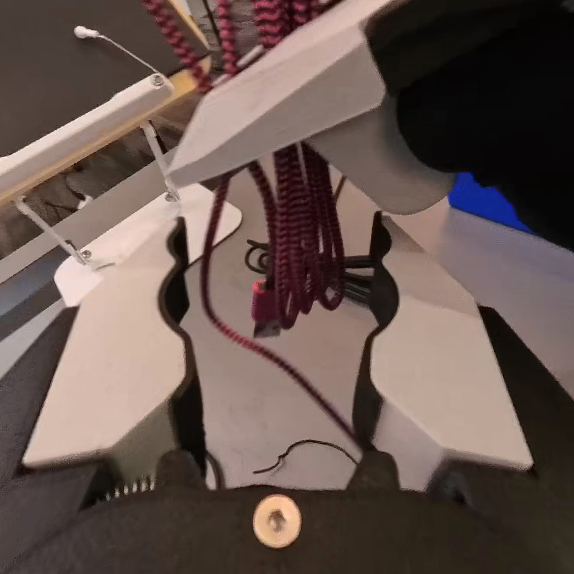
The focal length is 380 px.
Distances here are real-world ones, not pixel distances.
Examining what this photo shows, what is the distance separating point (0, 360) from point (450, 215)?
1.653 feet

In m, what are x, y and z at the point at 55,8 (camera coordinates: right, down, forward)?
(-0.220, -0.266, 0.338)

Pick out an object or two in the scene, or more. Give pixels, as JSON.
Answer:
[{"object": "tabletop", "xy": [515, 318]}]

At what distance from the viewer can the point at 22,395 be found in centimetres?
7.1

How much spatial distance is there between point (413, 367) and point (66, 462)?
6.2 centimetres

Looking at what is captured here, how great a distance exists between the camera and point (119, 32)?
0.35 meters

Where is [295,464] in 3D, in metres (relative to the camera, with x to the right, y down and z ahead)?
(0.006, 0.120, 0.276)

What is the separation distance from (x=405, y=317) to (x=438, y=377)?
16 mm

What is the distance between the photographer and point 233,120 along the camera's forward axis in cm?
8.6

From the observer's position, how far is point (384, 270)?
0.10 meters

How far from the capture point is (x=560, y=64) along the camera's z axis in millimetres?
69

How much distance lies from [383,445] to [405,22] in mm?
75

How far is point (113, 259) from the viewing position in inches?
18.51

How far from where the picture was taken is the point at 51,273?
506mm

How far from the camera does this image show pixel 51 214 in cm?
212.6
